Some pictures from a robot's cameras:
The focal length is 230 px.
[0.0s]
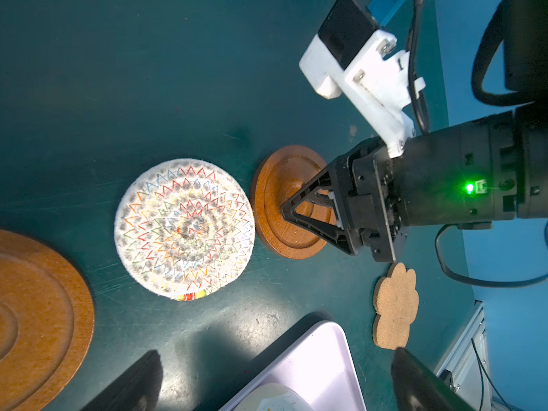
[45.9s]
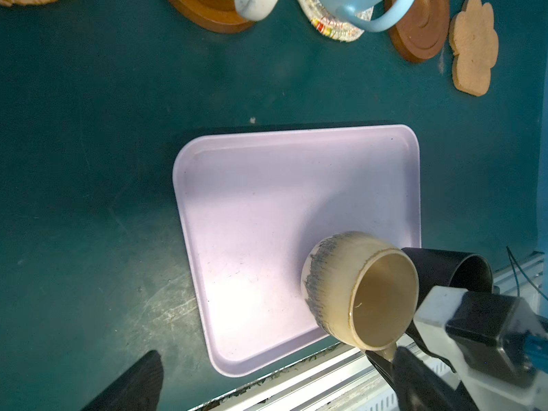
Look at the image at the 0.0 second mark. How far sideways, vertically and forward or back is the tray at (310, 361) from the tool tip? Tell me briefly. 41 mm right, 152 mm down and 105 mm forward.
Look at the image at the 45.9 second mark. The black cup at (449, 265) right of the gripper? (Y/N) Y
